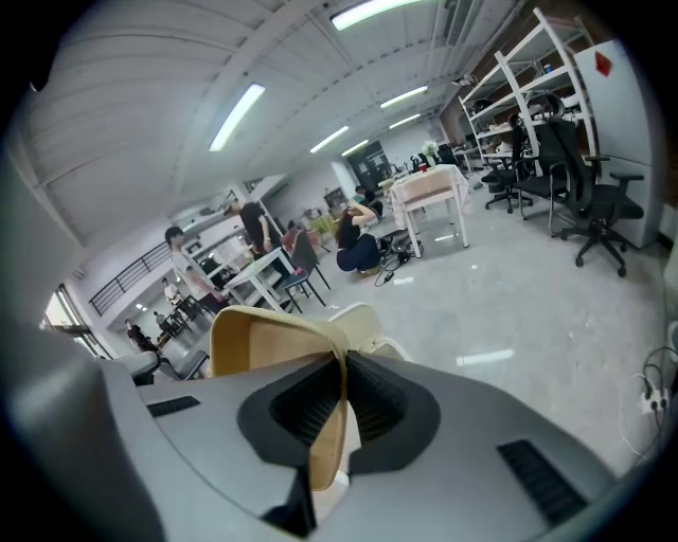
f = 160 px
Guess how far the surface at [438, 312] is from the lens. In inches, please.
Approximately 38.0 inches.
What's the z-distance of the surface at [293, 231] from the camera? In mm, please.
The camera is 2707 millimetres from the surface at [293, 231].
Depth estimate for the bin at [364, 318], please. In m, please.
Roughly 0.507 metres.
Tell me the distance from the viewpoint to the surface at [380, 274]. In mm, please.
Approximately 1687 millimetres.
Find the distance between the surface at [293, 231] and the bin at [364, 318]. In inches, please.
Around 100.7 inches.
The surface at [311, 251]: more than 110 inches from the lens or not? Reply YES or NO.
NO
